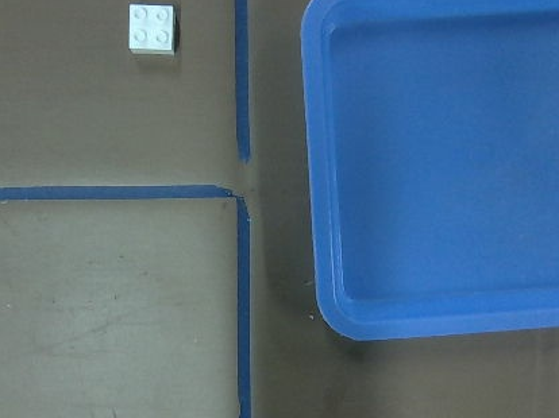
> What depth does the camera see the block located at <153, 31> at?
18.5 in
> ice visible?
no
